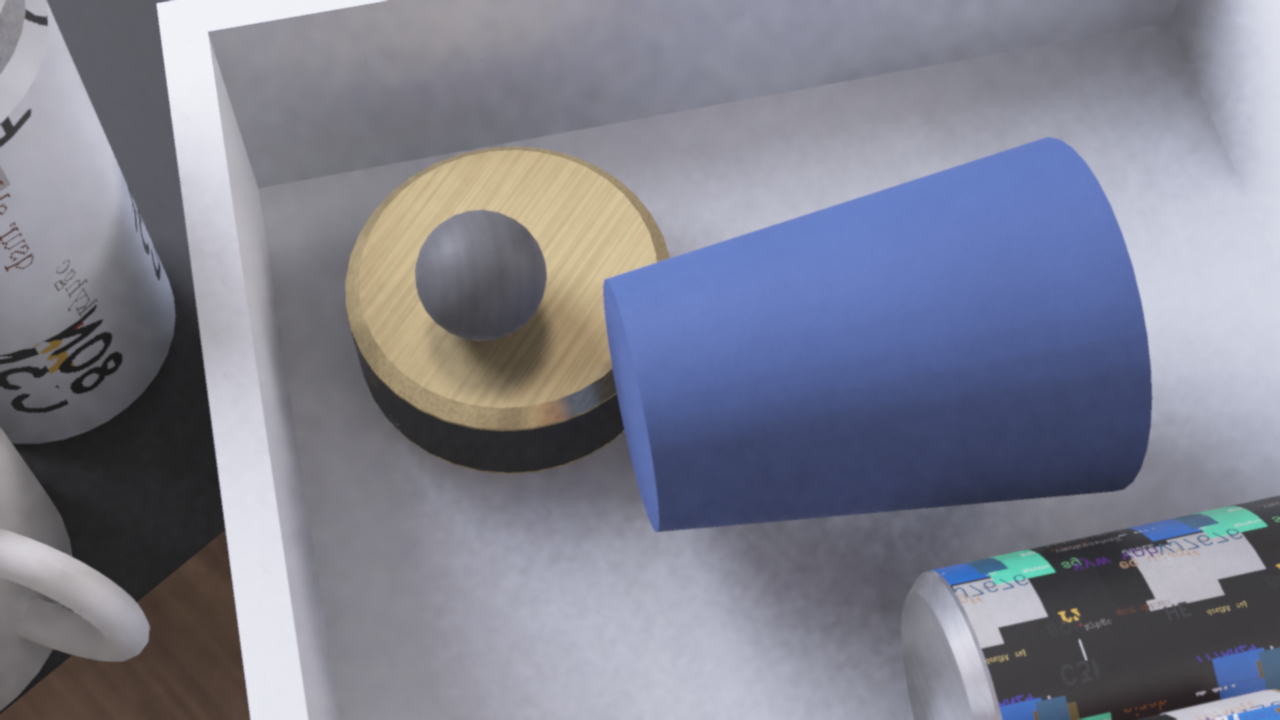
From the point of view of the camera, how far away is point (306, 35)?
18.45 inches

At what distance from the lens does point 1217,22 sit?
0.521 metres

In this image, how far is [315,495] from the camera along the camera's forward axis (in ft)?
1.567

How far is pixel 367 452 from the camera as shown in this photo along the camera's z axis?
0.484 m

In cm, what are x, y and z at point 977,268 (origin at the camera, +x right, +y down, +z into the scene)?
(7.4, -2.0, 39.9)

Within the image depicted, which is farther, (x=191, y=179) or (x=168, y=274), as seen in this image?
(x=168, y=274)

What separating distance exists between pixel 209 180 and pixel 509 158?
85 mm

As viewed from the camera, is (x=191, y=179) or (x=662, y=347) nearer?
(x=662, y=347)

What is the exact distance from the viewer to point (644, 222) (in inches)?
18.77

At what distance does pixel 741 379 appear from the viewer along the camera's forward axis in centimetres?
39.7

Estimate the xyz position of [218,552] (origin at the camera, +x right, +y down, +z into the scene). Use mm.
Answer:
(-110, 50, 473)

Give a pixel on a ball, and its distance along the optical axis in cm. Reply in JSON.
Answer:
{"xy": [480, 275], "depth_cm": 43.4}

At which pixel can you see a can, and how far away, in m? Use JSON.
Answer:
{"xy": [523, 373], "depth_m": 0.456}

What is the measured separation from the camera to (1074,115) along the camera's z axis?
1.760 feet

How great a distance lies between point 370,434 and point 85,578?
105 mm

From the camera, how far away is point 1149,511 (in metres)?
0.477

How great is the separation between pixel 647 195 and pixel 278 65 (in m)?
0.111

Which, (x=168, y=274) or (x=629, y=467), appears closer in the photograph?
(x=629, y=467)

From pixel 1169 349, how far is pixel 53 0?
34.8cm
